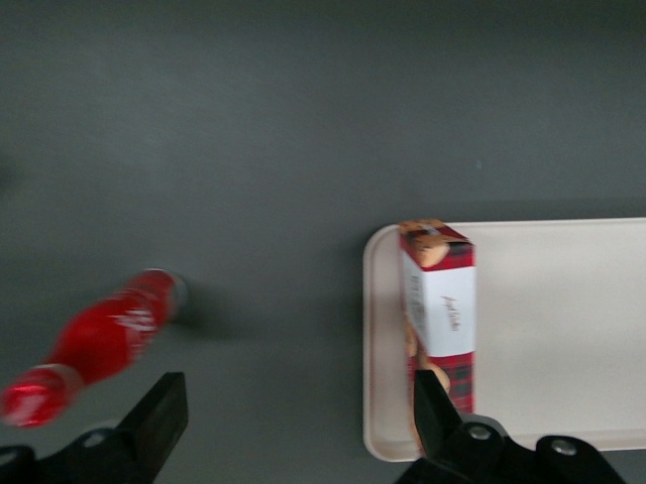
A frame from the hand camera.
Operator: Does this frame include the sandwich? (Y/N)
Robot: N
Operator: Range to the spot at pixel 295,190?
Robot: 38.4 cm
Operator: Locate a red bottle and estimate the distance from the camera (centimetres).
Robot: 102,343, 26.3 cm
